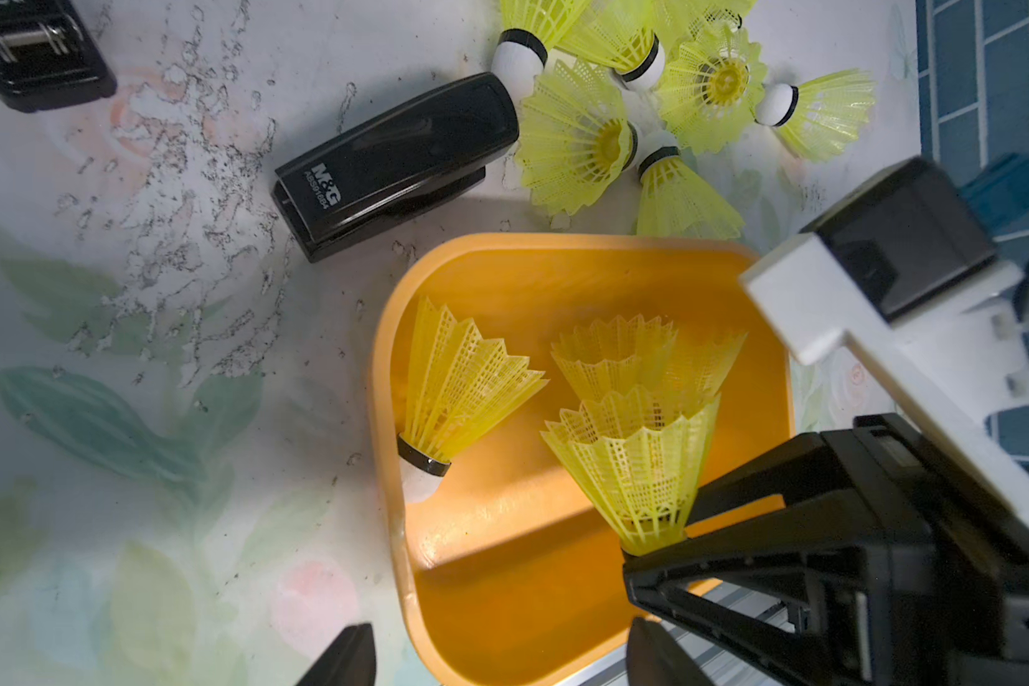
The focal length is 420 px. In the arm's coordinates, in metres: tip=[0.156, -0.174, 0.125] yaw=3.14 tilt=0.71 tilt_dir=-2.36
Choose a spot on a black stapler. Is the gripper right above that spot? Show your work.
Black stapler: at (394, 160)
Where the gripper would land: (370, 510)
Offset right in the image ≈ 0.000 m
Offset up in the image ≈ 0.136 m
Image right, in the arm's axes = (cos(yaw), sin(yaw)) = (cos(3.14), sin(3.14)) = (-1.000, 0.002)
Image up, in the arm's axes = (-sin(yaw), cos(yaw)) = (-0.002, -1.000)
Move = offset right * image right + offset up * image up = 0.000 * (-1.000, 0.002) + 0.136 * (-0.002, -1.000) = (0.000, -0.136) m
New position = tip + move = (0.156, -0.174) + (0.000, -0.136) = (0.156, -0.310) m
Distance to move = sqrt(0.000^2 + (-0.136)^2) = 0.136 m
Lined up (within 0.02 m)? 0.136 >= 0.02, so no
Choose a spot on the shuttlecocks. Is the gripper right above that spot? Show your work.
Shuttlecocks: at (466, 380)
Where the gripper would land: (370, 510)
Offset right in the image ≈ 0.025 m
Offset up in the image ≈ 0.055 m
Image right, in the arm's axes = (cos(yaw), sin(yaw)) = (cos(3.14), sin(3.14)) = (-1.000, 0.002)
Image up, in the arm's axes = (-sin(yaw), cos(yaw)) = (-0.002, -1.000)
Move = offset right * image right + offset up * image up = 0.025 * (-1.000, 0.002) + 0.055 * (-0.002, -1.000) = (-0.025, -0.055) m
New position = tip + move = (0.156, -0.174) + (-0.025, -0.055) = (0.131, -0.229) m
Distance to move = sqrt((-0.025)^2 + (-0.055)^2) = 0.060 m
Lined up (within 0.02 m)? 0.060 >= 0.02, so no
